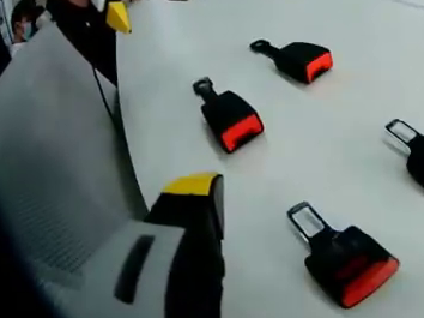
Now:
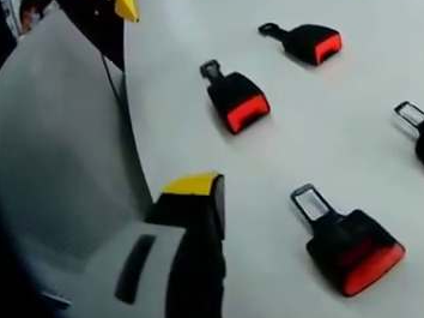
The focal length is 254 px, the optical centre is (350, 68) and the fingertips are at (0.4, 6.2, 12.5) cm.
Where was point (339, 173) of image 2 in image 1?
[334, 189]
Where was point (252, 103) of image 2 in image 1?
[246, 123]
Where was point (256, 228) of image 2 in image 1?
[255, 243]
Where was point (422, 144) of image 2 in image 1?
[413, 161]
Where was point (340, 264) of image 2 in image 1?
[337, 278]
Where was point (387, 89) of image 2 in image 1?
[378, 105]
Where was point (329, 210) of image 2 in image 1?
[325, 227]
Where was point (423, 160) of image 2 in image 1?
[414, 176]
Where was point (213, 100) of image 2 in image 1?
[207, 118]
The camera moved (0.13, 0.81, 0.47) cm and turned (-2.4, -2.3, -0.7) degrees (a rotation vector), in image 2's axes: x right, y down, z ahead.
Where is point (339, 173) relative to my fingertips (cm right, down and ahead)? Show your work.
In image 1: (334, 189)
Lens distortion: too large to triangulate
Depth ≈ 19.2 cm
Right of the camera ≈ -0.9 cm
Down from the camera ≈ 8.5 cm
From the fingertips = (right, down, depth) - fingertips = (-0.9, 8.5, 19.2) - (0.4, 6.2, 12.5) = (-1.3, 2.3, 6.7) cm
Between the fingers? no
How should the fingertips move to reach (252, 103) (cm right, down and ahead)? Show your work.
In image 1: (246, 123)
Lens distortion: too large to triangulate
Depth ≈ 22.5 cm
Right of the camera ≈ -9.3 cm
Down from the camera ≈ 3.4 cm
From the fingertips = (right, down, depth) - fingertips = (-9.3, 3.4, 22.5) - (0.4, 6.2, 12.5) = (-9.7, -2.8, 10.0) cm
Between the fingers? no
